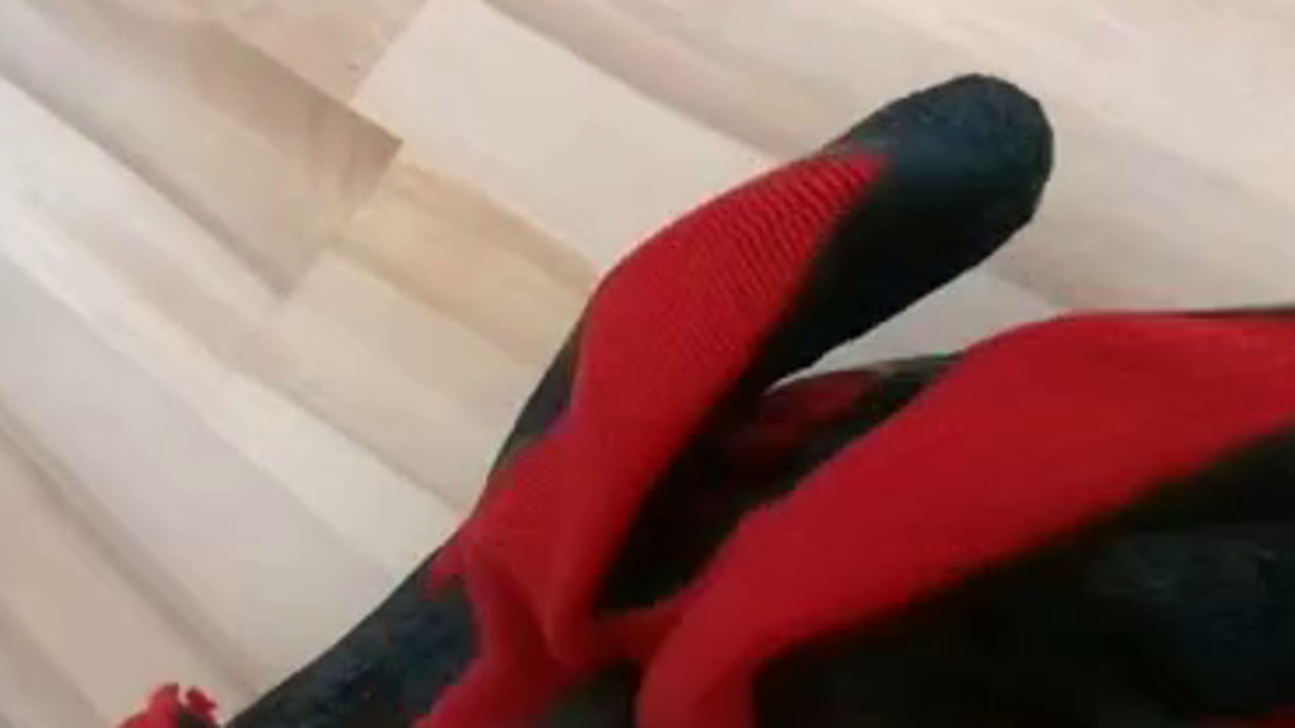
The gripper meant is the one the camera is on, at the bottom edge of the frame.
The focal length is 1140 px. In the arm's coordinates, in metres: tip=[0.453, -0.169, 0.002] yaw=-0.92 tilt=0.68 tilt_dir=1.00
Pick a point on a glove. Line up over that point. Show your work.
Glove: pixel (950, 575)
Where the gripper would land: (837, 704)
Offset right in the picture: about 0.014 m
Offset up in the picture: about 0.004 m
Picture right, in the arm's axes = (cos(yaw), sin(yaw)) = (cos(-0.92), sin(-0.92)) = (0.606, -0.796)
Picture up, in the arm's axes = (-sin(yaw), cos(yaw)) = (0.796, 0.606)
Move = offset right * picture right + offset up * picture up = 0.014 * (0.606, -0.796) + 0.004 * (0.796, 0.606) = (0.012, -0.009) m
New position = tip + move = (0.453, -0.169) + (0.012, -0.009) = (0.465, -0.178) m
Length of the move = sqrt(0.012^2 + (-0.009)^2) = 0.015 m
Lined up before moving (within 0.02 m)? 0.015 < 0.02, so yes
